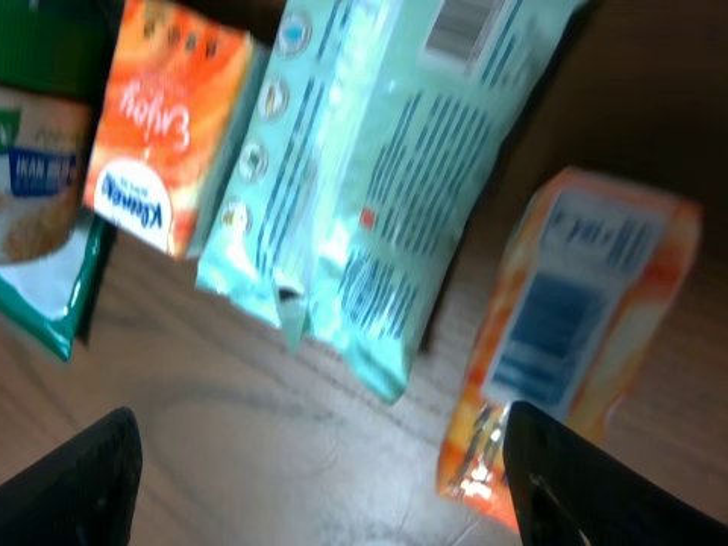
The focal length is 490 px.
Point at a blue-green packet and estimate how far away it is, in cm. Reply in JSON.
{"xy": [401, 76], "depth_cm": 12.9}
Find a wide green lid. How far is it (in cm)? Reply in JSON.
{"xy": [31, 44], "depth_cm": 14.8}
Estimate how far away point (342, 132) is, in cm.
13.8
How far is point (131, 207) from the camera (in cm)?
16.6
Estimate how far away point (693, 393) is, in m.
0.130
